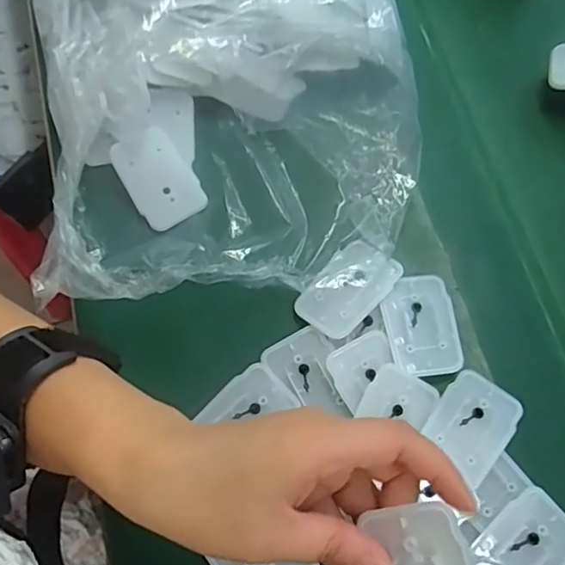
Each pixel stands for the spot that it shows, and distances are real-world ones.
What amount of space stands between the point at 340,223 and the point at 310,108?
101 millimetres

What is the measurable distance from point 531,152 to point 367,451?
0.304 metres

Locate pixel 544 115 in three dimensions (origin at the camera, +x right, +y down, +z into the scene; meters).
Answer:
(0.202, -0.128, 0.430)

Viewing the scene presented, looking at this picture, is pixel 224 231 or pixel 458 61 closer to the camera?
pixel 224 231

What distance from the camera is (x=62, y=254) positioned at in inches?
13.13

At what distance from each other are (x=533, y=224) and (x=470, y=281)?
0.071 m

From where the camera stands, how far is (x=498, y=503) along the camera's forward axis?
0.309 metres

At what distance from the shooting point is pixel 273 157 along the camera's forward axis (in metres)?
0.413

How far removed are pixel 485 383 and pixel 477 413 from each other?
2.1cm

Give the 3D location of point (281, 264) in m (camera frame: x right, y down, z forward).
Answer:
(0.000, -0.011, 0.361)

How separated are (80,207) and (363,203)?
7.64 inches

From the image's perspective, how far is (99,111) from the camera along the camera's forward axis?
39.8 cm

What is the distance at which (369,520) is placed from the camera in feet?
0.766

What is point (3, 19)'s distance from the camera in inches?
30.34

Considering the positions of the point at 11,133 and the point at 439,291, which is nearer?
the point at 439,291

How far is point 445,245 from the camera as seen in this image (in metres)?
0.380

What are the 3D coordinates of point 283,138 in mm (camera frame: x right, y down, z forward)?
(1, -104, 415)

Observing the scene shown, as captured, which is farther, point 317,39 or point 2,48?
point 2,48

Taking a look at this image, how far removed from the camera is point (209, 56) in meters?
0.413

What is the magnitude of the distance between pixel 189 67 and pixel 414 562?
0.345 meters

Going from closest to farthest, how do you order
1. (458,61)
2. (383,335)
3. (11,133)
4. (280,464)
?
1. (280,464)
2. (383,335)
3. (458,61)
4. (11,133)

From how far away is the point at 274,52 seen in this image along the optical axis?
41.6 centimetres

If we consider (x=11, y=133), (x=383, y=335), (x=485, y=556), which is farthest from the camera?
(x=11, y=133)
